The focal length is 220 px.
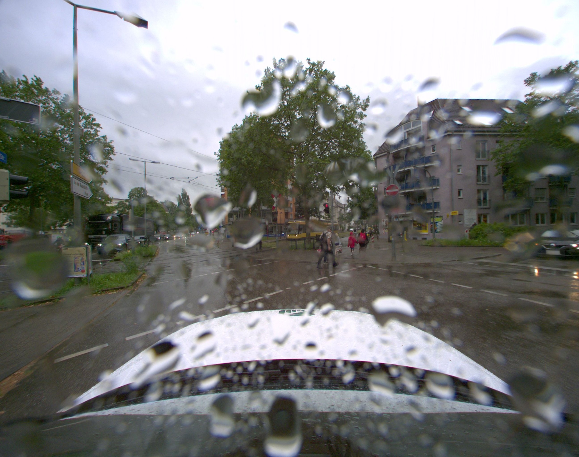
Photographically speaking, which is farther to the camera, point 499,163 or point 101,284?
point 499,163

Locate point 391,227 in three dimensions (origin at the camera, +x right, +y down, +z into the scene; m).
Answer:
(13.58, 0.09, 30.00)

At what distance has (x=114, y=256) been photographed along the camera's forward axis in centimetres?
1411

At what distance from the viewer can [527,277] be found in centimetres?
637

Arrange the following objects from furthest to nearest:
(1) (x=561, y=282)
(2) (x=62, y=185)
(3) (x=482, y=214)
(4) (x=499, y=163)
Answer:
(3) (x=482, y=214)
(4) (x=499, y=163)
(2) (x=62, y=185)
(1) (x=561, y=282)

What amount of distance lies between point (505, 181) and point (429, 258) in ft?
61.3

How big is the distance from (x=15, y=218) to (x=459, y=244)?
202 feet

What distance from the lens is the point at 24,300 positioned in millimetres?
5283

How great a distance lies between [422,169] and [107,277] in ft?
42.7

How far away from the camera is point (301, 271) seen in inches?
323

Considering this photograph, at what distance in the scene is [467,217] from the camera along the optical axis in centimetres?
2431

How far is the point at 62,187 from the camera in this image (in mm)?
18707

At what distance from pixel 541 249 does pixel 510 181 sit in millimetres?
14852

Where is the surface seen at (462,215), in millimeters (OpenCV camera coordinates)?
(19069, -1327, 24394)

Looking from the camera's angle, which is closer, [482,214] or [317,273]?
[317,273]

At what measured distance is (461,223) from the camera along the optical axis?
24236 mm

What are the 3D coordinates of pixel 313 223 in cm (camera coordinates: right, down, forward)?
(334, -67, 3728)

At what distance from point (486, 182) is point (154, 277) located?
32460 mm

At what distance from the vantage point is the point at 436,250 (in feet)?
46.2

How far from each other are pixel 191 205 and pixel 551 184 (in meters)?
45.9

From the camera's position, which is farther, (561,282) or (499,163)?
(499,163)

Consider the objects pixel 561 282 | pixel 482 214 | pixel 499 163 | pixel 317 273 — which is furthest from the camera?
pixel 482 214

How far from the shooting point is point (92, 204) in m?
24.3
